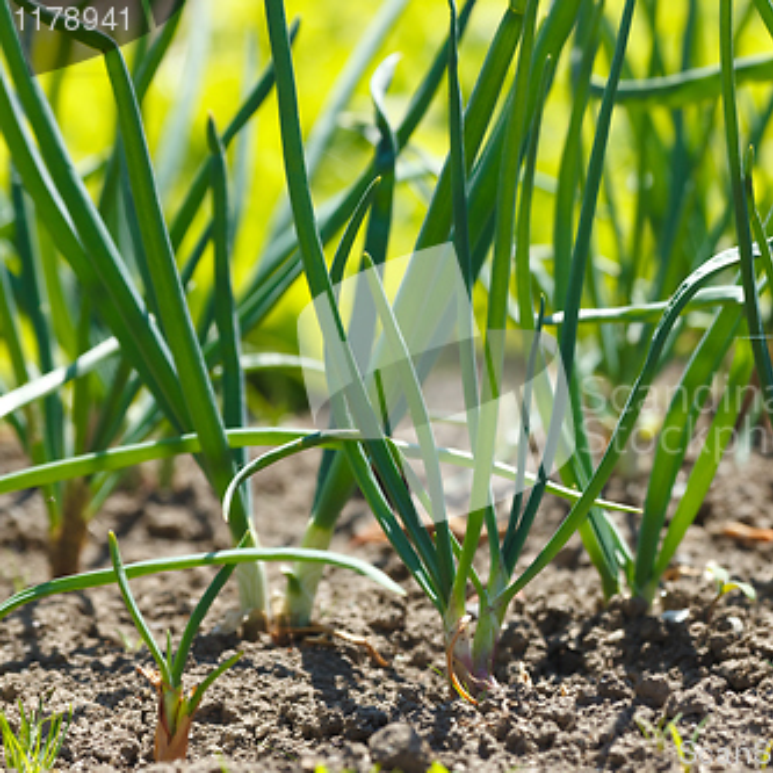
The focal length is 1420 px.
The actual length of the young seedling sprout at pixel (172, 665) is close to 100 mm.
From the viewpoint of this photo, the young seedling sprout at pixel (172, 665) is 599 mm away.
